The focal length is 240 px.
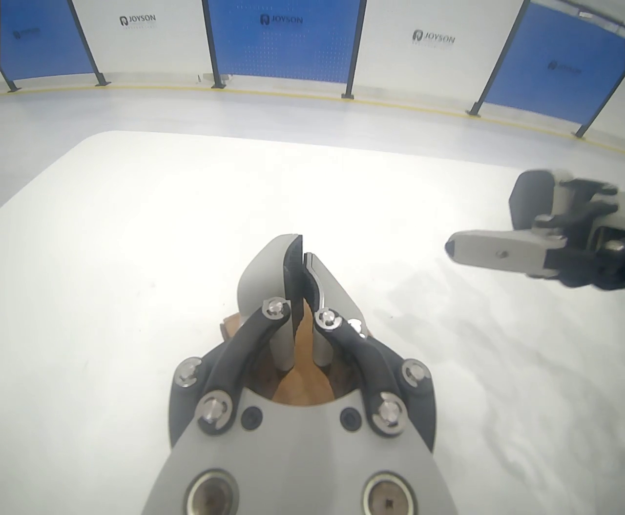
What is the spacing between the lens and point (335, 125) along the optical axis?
2144 millimetres

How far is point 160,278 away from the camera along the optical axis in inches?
10.07

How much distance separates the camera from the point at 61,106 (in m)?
2.211

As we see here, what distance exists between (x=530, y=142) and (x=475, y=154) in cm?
99.9

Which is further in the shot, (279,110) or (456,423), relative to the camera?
(279,110)

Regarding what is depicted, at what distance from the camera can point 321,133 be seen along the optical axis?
6.607 feet

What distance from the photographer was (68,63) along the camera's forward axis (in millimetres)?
2470

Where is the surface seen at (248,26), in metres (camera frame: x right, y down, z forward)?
(-0.549, -2.280, 2.171)

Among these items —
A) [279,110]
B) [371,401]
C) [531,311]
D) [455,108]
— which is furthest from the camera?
[455,108]

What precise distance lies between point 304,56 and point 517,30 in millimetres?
2070

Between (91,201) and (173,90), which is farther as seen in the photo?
(173,90)

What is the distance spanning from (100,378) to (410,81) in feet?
10.803

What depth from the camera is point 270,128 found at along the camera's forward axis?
2.027 m

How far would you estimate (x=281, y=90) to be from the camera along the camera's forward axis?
262.5 centimetres

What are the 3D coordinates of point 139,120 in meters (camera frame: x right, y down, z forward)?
(-1.475, -1.230, 2.013)

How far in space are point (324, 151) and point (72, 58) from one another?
4.060m

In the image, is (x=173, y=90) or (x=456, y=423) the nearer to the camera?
(x=456, y=423)

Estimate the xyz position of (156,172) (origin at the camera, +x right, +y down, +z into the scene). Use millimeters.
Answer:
(-246, -142, 383)

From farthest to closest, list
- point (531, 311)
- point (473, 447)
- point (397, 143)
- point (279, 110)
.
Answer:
point (279, 110) > point (397, 143) > point (531, 311) > point (473, 447)

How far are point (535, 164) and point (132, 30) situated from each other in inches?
167.29

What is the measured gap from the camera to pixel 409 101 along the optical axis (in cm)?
259.2

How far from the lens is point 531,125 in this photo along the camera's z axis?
8.379 ft

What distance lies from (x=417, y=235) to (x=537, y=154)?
9.645 ft
